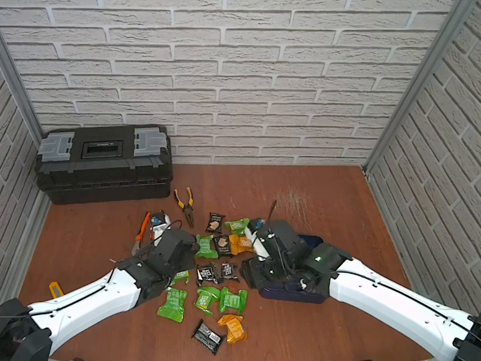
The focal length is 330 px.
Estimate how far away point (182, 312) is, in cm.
88.0
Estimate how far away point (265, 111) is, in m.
1.10
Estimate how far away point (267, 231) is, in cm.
63.0
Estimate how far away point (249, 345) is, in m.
0.84
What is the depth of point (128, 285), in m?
0.57
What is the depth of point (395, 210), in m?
1.12
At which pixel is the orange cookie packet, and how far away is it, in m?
(234, 324), 0.855 m
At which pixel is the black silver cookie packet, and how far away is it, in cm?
(203, 274), 93.6 cm
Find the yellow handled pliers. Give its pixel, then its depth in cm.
(191, 199), 111.6 cm
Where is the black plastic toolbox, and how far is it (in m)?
(94, 163), 0.994 m
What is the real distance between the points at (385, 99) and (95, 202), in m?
1.00
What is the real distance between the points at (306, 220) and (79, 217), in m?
0.73
